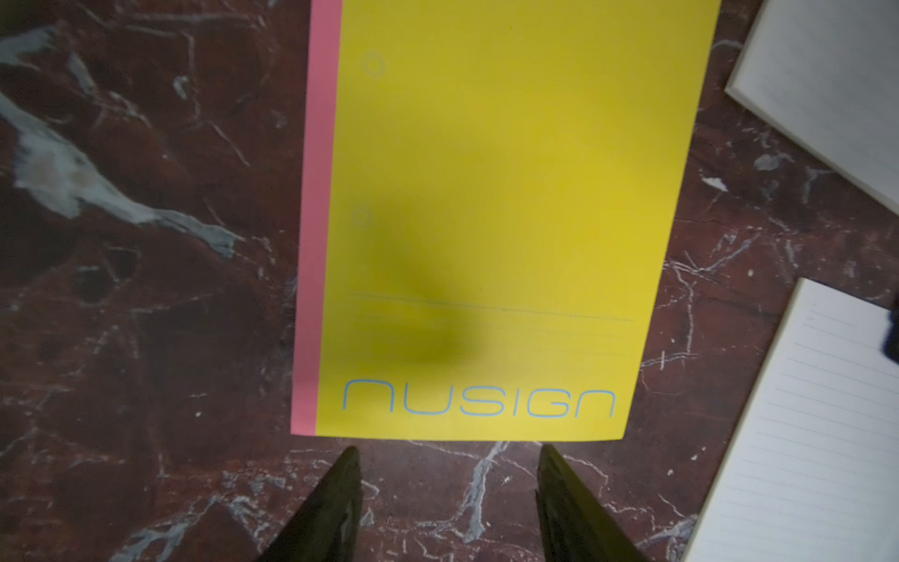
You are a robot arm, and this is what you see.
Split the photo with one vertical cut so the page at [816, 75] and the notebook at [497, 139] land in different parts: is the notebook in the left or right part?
left

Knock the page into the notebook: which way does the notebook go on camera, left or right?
left

